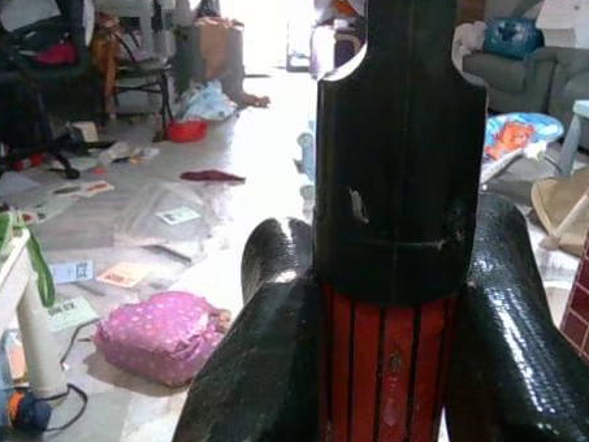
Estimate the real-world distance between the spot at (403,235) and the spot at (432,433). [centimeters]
around 3.5 centimeters

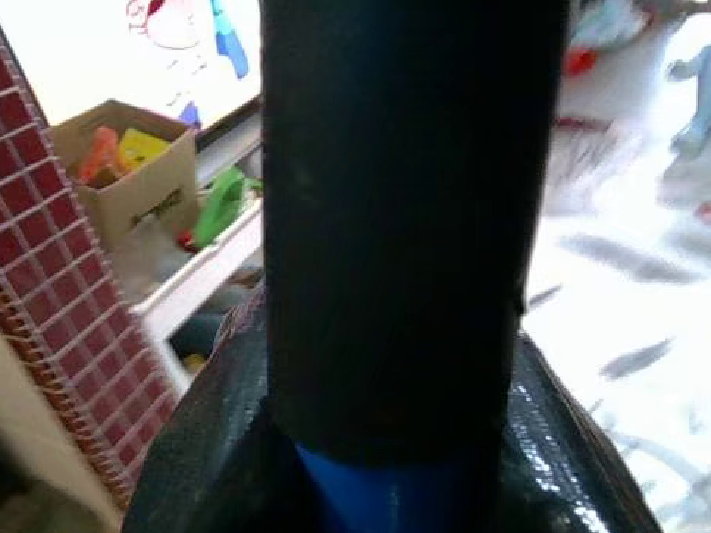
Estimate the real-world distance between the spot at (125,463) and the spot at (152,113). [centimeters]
around 74.5 centimeters

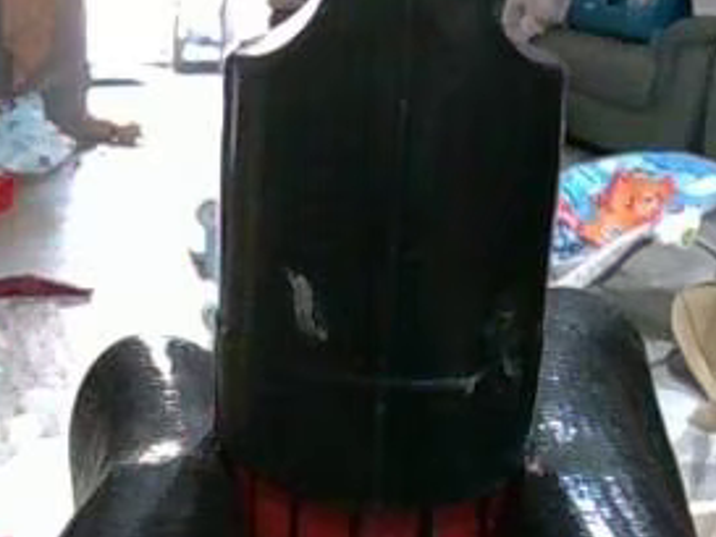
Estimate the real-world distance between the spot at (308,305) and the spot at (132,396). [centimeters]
around 2.5 centimeters

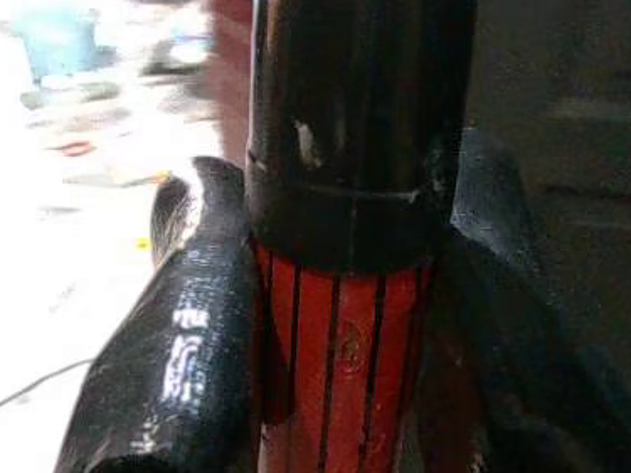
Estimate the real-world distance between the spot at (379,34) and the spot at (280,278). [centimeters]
around 2.8 centimeters

